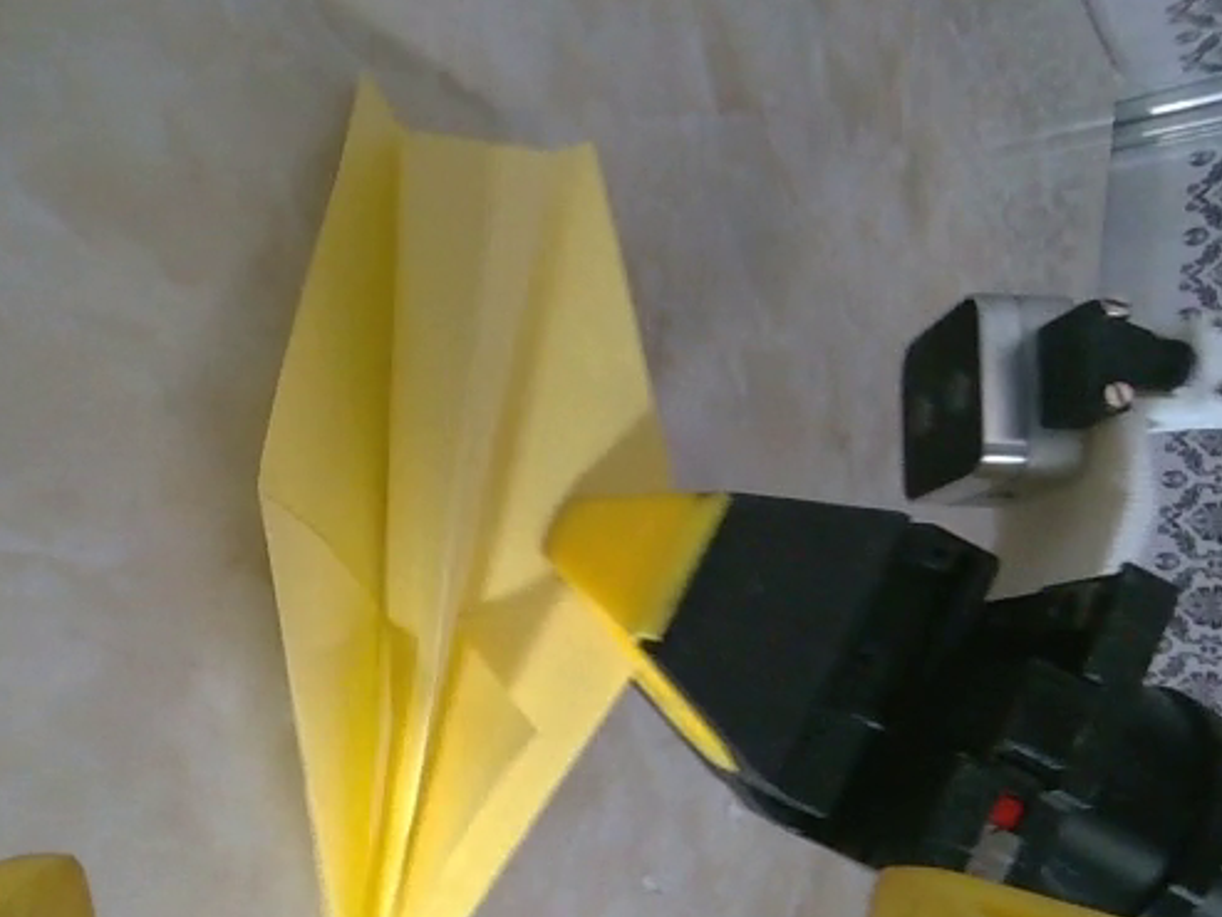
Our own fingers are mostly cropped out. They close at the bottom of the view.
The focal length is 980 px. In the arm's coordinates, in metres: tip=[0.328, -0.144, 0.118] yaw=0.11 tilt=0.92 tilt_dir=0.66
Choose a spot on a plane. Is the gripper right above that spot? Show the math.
Plane: at (437, 548)
Where the gripper would land: (23, 748)
Error right in the image ≈ 0.073 m
Error up in the image ≈ 0.033 m
Image right, in the arm's axes = (cos(yaw), sin(yaw)) = (cos(0.11), sin(0.11)) = (0.994, 0.110)
Image up, in the arm's axes = (-sin(yaw), cos(yaw)) = (-0.110, 0.994)
Move = error right × image right + error up × image up = 0.073 × (0.994, 0.110) + 0.033 × (-0.110, 0.994) = (0.069, 0.041) m
New position = tip + move = (0.328, -0.144) + (0.069, 0.041) = (0.397, -0.103) m
Distance to move = √(0.069² + 0.041²) = 0.080 m
Lined up (within 0.02 m)? 0.080 ≥ 0.02, so no
